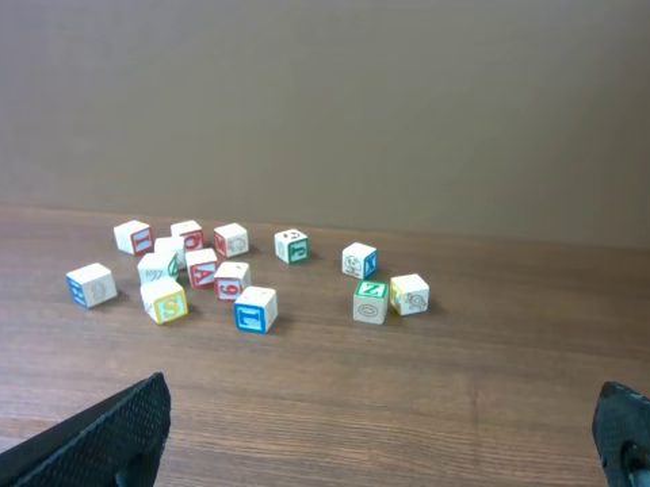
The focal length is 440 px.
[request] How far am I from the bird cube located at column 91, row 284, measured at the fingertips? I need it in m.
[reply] About 0.440 m straight-line.
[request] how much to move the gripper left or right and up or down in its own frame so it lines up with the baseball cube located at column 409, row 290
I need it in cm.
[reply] Shift 2.5 cm to the right and 15.7 cm down.
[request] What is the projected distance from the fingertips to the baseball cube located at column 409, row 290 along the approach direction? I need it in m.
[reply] 0.312 m or so.
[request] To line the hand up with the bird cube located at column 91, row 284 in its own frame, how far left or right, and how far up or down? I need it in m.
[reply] The alignment correction needed for the bird cube located at column 91, row 284 in the gripper's own frame is 0.289 m to the left and 0.145 m down.
